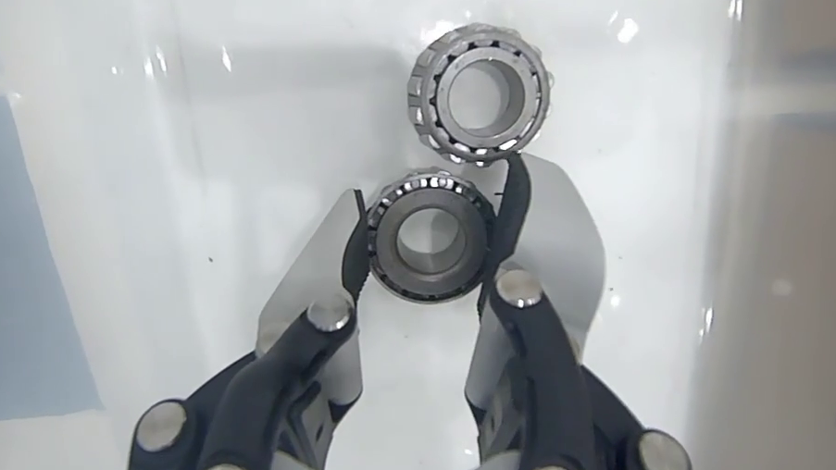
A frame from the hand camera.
### Can I get the width of the silver roller bearing at column 438, row 96 (cm)?
3.7

### Please determine how far apart the dark tapered roller bearing at column 430, row 246 and the silver roller bearing at column 438, row 96 are. [cm]
4.2

